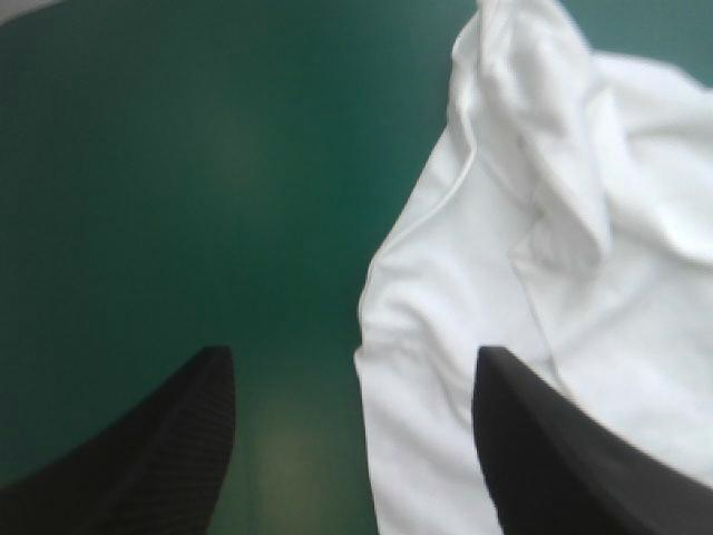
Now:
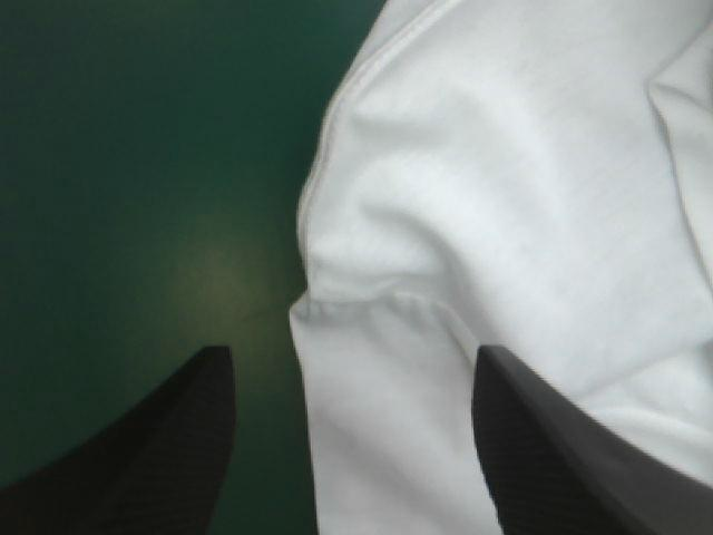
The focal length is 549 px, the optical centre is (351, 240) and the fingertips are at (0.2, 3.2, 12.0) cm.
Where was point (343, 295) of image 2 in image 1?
[379, 341]
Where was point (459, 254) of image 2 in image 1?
[430, 323]
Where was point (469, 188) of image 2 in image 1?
[432, 294]
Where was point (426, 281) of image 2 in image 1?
[416, 334]
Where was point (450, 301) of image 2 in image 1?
[428, 349]
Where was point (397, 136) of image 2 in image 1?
[399, 273]
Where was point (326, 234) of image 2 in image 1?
[371, 312]
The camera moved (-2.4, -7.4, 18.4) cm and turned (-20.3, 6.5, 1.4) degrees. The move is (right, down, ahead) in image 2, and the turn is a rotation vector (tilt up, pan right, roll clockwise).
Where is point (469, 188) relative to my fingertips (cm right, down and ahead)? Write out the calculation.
Match in image 1: (432, 294)
Lens distortion: small
With the camera's turn undone = (432, 294) rotated by (20.3, -6.5, -1.4) degrees = (369, 95)
Disparity in x = 369 - 469 = -100 px
Pixels from centre = 369 - 351 = 18 px
Depth = (focal length * move right - pixels from centre * move ahead) / disparity = (549 * (-2.4) - 18 * 18.4) / (-100) = (-1317.6 - 331.2) / (-100) = -1648.8 / (-100) = 16.5 cm
Right of the camera = (x - centre x) * depth / focal length = (469 - 351) * 16.5 / 549 = 3.5 cm
Down from the camera = (y - centre y) * depth / focal length = (188 - 240) * 16.5 / 549 = -1.6 cm
Offset = (right, down, depth) - fingertips = (3.5, -1.6, 16.5) - (0.2, 3.2, 12.0) = (3.3, -4.8, 4.5) cm
Is that point where the fingertips would close? no
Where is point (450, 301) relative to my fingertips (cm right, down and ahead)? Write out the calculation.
Match in image 1: (428, 349)
Lens distortion: small
With the camera's turn undone = (428, 349) rotated by (20.3, -6.5, -1.4) degrees = (365, 151)
Disparity in y = 151 - 301 = -150 px
Pixels from centre = 151 - 240 = -89 px
Depth = (focal length * move down - pixels from centre * move ahead) / disparity = (549 * (-7.4) - (-89) * 18.4) / (-150) = (-4062.6 - (-1637.6)) / (-150) = -2425 / (-150) = 16.2 cm
Right of the camera = (x - centre x) * depth / focal length = (450 - 351) * 16.2 / 549 = 2.9 cm
Down from the camera = (y - centre y) * depth / focal length = (301 - 240) * 16.2 / 549 = 1.8 cm
Offset = (right, down, depth) - fingertips = (2.9, 1.8, 16.2) - (0.2, 3.2, 12.0) = (2.7, -1.4, 4.2) cm
Is that point where the fingertips would close? no
